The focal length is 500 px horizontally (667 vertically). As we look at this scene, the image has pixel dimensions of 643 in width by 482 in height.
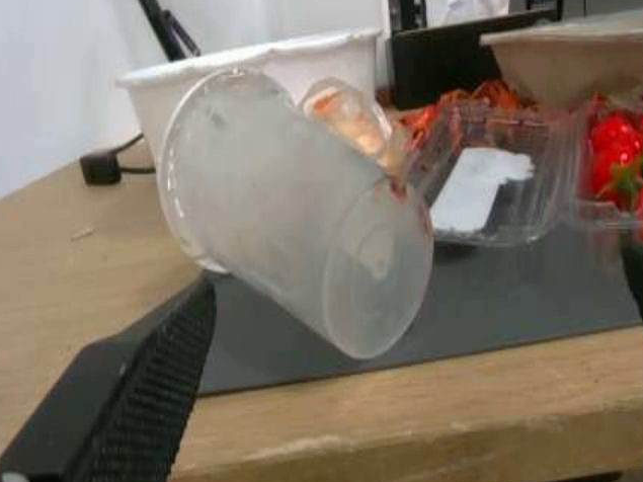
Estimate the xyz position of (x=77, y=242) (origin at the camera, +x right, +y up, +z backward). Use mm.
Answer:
(-199, -1, -429)

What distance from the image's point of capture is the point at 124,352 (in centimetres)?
9.2

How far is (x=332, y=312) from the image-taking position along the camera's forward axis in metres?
0.183

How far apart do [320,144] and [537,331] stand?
106mm

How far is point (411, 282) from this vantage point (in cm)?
20.1

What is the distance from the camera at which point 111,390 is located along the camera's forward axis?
8.5cm

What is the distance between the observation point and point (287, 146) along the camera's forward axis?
8.41 inches

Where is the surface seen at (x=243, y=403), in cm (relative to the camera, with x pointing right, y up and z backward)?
(-2.9, -4.8, -19.7)

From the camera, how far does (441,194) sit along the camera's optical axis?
30.0 cm

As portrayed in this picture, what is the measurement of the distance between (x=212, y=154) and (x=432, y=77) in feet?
1.582

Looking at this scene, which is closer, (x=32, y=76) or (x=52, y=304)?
(x=52, y=304)

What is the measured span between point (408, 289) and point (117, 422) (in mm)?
135

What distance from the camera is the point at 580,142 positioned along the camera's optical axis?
290mm

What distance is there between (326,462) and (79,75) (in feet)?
2.531

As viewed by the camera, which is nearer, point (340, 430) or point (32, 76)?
point (340, 430)

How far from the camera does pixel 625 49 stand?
0.359 m

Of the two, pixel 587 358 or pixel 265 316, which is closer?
pixel 587 358

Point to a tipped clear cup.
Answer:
[295,209]
